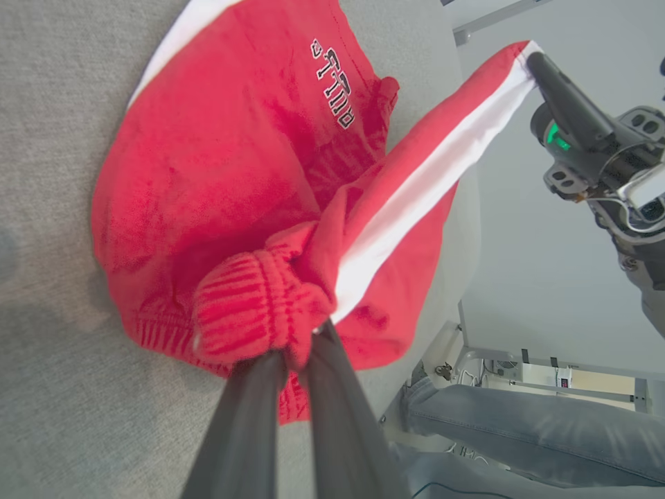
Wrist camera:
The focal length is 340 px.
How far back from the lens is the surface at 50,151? Depth: 0.122 meters.
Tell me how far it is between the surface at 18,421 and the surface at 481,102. I get 0.266 meters.
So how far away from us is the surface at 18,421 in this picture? About 0.112 meters from the camera.
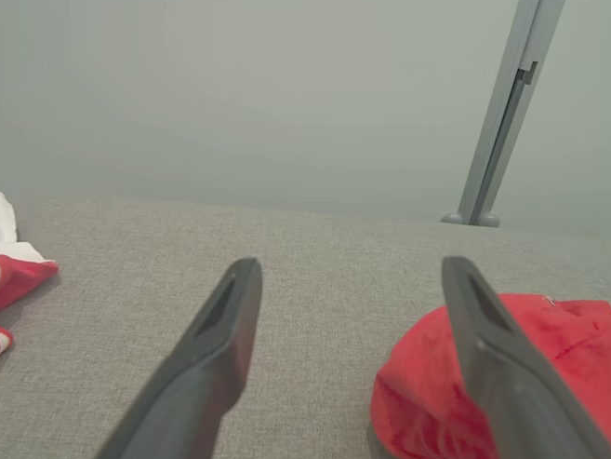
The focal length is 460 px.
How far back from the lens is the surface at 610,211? Depth: 0.787 meters.
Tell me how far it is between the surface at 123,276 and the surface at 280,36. I get 0.419 meters.
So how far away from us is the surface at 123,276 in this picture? About 0.344 meters from the camera.
